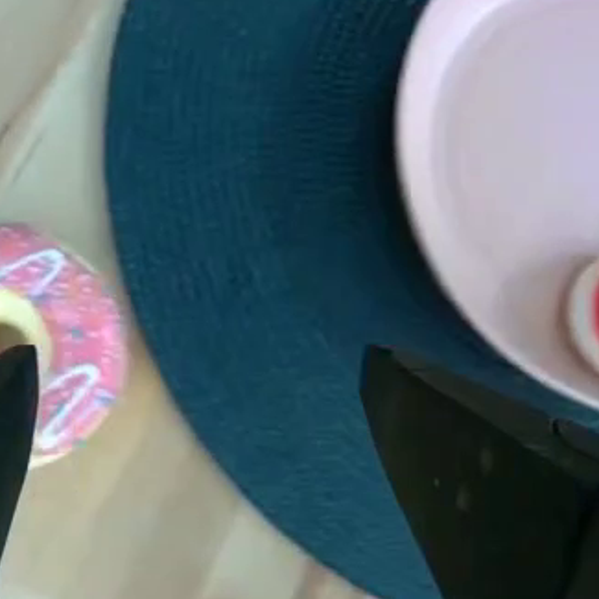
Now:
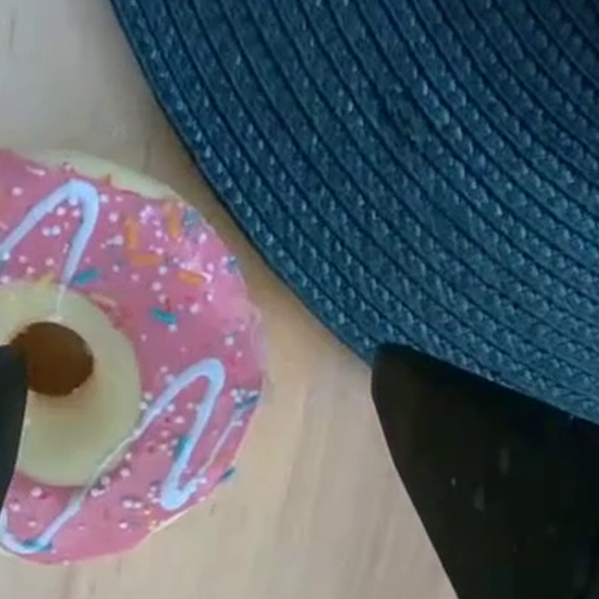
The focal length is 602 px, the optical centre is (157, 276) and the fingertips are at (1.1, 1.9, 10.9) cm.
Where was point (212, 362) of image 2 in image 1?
[92, 367]
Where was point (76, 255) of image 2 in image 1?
[41, 285]
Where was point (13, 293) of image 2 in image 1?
[1, 295]
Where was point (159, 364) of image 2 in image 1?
[64, 358]
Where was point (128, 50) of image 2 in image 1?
[105, 201]
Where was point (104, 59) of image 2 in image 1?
[91, 202]
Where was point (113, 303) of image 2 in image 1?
[50, 316]
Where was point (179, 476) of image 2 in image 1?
[53, 427]
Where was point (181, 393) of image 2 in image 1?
[70, 378]
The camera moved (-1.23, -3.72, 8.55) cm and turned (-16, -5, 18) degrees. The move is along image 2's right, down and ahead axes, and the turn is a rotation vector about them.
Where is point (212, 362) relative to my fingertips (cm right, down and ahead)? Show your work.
In image 1: (92, 367)
Lens distortion: small
With the camera's turn undone = (92, 367) rotated by (16, 5, -18) degrees = (149, 208)
Shift in y = 208 - 362 = -154 px
Pixels from centre = 208 - 276 = -68 px
Depth = (focal length * move down - pixels from centre * move ahead) / shift = (602 * (-3.72) - (-68) * 8.55) / (-154) = (-2239.44 - (-581.4)) / (-154) = -1658.04 / (-154) = 10.8 cm
Right of the camera = (x - centre x) * depth / focal length = (212 - 157) * 10.8 / 602 = 1.0 cm
Down from the camera = (y - centre y) * depth / focal length = (362 - 276) * 10.8 / 602 = 1.5 cm
Offset = (right, down, depth) - fingertips = (1.0, 1.5, 10.8) - (1.1, 1.9, 10.9) = (-0.1, -0.4, -0.1) cm
Is that point where the fingertips would close? yes
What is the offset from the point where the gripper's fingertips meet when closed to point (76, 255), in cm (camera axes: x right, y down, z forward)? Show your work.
In image 1: (41, 285)
Lens distortion: small
With the camera's turn undone = (41, 285) rotated by (16, 5, -18) degrees = (74, 145)
Shift in y = 145 - 255 = -110 px
Pixels from centre = 145 - 276 = -131 px
Depth = (focal length * move down - pixels from centre * move ahead) / shift = (602 * (-3.72) - (-131) * 8.55) / (-110) = (-2239.44 - (-1120.05)) / (-110) = -1119.39 / (-110) = 10.2 cm
Right of the camera = (x - centre x) * depth / focal length = (76 - 157) * 10.2 / 602 = -1.4 cm
Down from the camera = (y - centre y) * depth / focal length = (255 - 276) * 10.2 / 602 = -0.4 cm
Offset = (right, down, depth) - fingertips = (-1.4, -0.4, 10.2) - (1.1, 1.9, 10.9) = (-2.5, -2.3, -0.7) cm
Is that point where the fingertips would close? no
